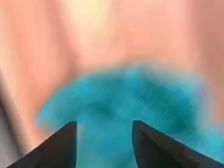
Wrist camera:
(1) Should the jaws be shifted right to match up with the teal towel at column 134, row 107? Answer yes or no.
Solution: yes
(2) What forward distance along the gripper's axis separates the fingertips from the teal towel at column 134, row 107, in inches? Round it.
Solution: 2
